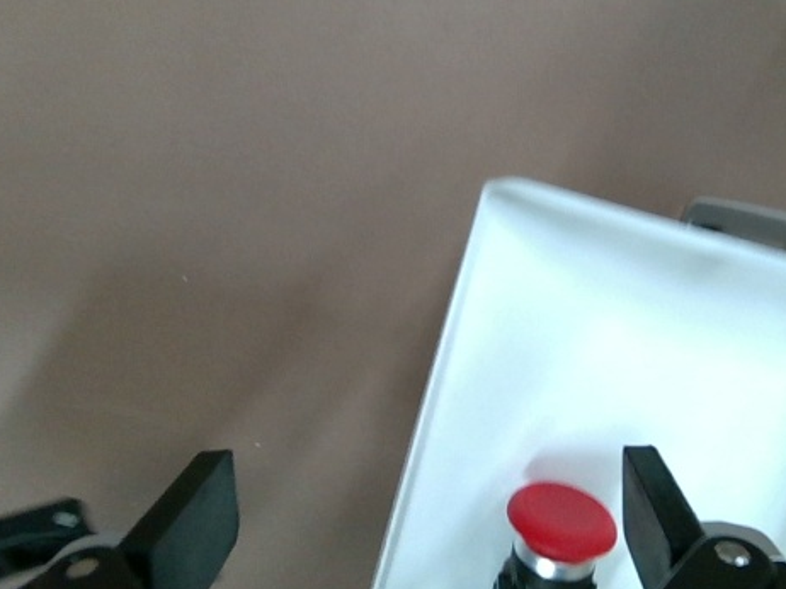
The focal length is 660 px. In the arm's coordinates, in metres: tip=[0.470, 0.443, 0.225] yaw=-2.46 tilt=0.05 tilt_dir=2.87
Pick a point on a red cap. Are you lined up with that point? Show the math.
Red cap: at (562, 521)
Spot straight below the gripper: (434, 353)
Error right in the picture ~ 0.043 m
Error up in the picture ~ -0.053 m
Picture right, in the arm's axes = (cos(yaw), sin(yaw)) = (cos(-2.46), sin(-2.46)) = (-0.777, -0.630)
Picture up, in the arm's axes = (-sin(yaw), cos(yaw)) = (0.630, -0.777)
Move = error right * picture right + error up * picture up = 0.043 * (-0.777, -0.630) + (-0.053) * (0.630, -0.777) = (-0.067, 0.014) m
Goal = tip + move = (0.470, 0.443) + (-0.067, 0.014) = (0.403, 0.457) m
Distance to move = sqrt((-0.067)**2 + 0.014**2) = 0.068 m
Lined up (within 0.02 m)? 0.068 >= 0.02, so no
